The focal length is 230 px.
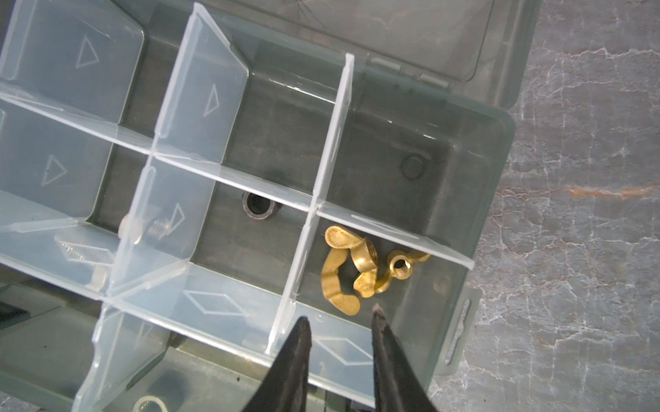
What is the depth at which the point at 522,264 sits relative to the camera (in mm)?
152

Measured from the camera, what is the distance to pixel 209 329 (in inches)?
4.25

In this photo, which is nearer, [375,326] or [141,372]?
[375,326]

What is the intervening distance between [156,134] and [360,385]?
137 millimetres

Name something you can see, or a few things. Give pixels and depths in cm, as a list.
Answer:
- black nut (255, 206): 15.2 cm
- translucent divider (289, 287): 10.0 cm
- brass wing nuts (365, 258): 14.2 cm

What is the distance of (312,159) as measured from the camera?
0.152m

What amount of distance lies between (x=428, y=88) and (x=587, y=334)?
0.186 metres

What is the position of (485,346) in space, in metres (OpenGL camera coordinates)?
(0.104, -0.088, -0.156)

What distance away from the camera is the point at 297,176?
15.3 centimetres

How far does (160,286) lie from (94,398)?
0.052m

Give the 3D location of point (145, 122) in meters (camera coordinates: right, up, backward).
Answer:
(-0.123, 0.053, -0.156)

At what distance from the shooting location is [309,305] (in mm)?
156

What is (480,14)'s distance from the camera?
14.6 cm

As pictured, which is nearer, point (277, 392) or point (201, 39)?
point (277, 392)

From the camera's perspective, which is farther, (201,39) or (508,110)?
(508,110)

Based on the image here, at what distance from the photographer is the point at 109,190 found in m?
0.160

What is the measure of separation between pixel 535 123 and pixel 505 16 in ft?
0.221

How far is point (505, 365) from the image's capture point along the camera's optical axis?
0.510 feet
